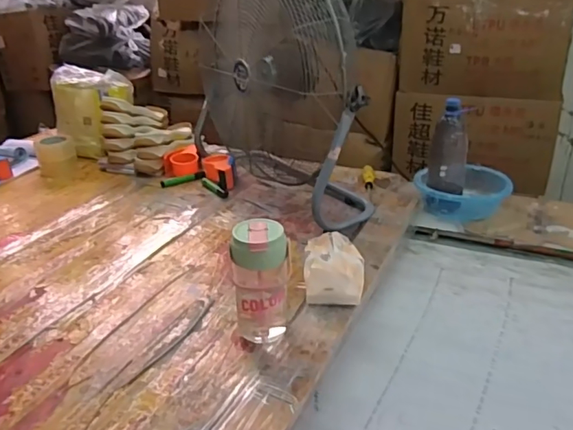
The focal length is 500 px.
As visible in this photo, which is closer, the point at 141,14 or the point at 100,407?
the point at 100,407

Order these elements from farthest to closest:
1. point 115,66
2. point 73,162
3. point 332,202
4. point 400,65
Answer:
point 115,66
point 400,65
point 73,162
point 332,202

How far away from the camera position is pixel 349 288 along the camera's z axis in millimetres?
815

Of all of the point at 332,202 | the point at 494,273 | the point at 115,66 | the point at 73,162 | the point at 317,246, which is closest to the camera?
the point at 317,246

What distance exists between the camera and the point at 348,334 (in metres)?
0.852

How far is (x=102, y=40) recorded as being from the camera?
239.1cm

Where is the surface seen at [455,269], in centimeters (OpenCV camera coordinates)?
(34.6, 11.2, 102.9)

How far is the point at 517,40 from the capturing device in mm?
1871

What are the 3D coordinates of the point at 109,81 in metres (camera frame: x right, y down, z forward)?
(-0.544, -0.411, 1.540)

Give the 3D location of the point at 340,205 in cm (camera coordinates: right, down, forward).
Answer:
(13.2, -2.3, 122.4)

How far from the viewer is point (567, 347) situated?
31.81 inches

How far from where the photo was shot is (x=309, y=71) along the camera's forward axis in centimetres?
112.1

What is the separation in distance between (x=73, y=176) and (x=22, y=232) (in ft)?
1.160

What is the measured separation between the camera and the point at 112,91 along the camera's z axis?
5.041 feet

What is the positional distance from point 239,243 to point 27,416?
1.184 feet

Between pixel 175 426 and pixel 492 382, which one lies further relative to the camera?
pixel 492 382

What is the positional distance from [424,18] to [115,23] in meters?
1.461

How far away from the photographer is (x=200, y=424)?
0.647 meters

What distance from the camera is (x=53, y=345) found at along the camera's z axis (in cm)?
79.0

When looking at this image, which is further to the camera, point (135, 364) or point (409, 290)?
point (409, 290)

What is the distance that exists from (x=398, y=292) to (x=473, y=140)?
4.377 ft

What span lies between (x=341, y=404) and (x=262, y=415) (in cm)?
13.9

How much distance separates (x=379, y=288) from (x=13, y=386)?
62.5 cm
